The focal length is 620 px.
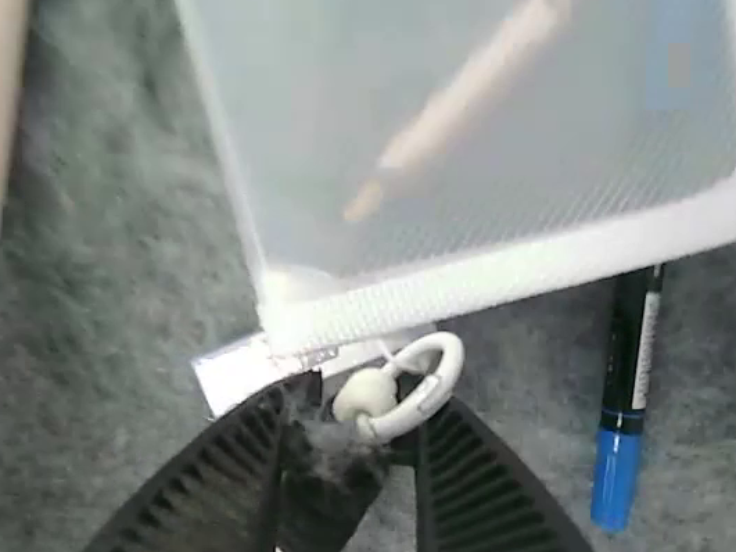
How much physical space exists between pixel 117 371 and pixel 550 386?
118mm

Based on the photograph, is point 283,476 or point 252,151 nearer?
point 283,476

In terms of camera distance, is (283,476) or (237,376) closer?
(283,476)

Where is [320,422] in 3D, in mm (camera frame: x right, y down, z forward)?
(-9, 28, 118)

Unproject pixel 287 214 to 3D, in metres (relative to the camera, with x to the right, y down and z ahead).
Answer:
(-0.021, -0.016, 0.164)

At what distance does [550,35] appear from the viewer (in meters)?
0.149

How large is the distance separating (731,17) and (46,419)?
8.09 inches

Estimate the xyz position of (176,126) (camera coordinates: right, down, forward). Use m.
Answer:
(-0.050, -0.039, 0.167)

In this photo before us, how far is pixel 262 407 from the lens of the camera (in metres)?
0.119

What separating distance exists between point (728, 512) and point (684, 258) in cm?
6.5

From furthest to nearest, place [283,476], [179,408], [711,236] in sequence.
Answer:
[179,408]
[711,236]
[283,476]

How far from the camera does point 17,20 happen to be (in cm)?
16.9

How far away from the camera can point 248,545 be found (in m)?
0.087

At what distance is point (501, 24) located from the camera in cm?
15.1

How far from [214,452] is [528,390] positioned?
0.282 ft

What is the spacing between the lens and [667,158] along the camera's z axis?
14.7 cm

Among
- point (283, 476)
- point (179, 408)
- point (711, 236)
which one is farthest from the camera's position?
point (179, 408)

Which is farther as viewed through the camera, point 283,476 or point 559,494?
point 559,494

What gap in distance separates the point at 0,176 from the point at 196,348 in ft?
0.234

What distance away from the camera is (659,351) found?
15.3cm

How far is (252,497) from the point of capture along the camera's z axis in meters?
0.097

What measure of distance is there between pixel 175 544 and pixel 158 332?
9.6cm

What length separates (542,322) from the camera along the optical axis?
15.7cm
